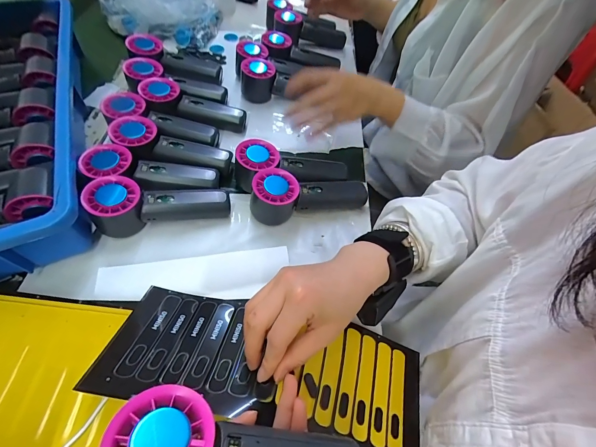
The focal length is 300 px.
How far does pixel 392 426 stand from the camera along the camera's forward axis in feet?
0.92

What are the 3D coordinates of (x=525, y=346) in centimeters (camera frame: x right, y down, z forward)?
(15.1, 8.1, 19.9)

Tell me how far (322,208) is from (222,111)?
9.32 inches

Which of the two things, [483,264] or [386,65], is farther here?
[386,65]

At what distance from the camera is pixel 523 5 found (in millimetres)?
371

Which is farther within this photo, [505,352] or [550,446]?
[505,352]

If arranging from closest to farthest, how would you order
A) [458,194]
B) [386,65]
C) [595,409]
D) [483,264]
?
[595,409] → [483,264] → [458,194] → [386,65]

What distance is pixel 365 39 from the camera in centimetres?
69.9

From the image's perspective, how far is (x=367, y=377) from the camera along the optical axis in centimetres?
29.2

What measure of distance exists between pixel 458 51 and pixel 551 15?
0.11 m

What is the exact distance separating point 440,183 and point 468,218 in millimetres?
59

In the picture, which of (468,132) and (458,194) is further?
(468,132)

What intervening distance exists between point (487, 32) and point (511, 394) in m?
0.44

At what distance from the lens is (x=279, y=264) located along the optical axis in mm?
364

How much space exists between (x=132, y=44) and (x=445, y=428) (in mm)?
660

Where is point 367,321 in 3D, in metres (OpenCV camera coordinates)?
(0.072, 0.101, 0.309)

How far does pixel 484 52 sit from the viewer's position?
16.49 inches

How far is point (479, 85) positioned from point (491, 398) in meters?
0.42

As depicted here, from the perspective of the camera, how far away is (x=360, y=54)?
2.524 feet

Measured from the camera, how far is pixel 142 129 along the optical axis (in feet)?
1.31

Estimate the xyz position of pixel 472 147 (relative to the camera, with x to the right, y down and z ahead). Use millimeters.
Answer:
(268, -117, 461)

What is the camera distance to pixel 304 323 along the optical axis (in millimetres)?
233

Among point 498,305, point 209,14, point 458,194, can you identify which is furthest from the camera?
point 209,14
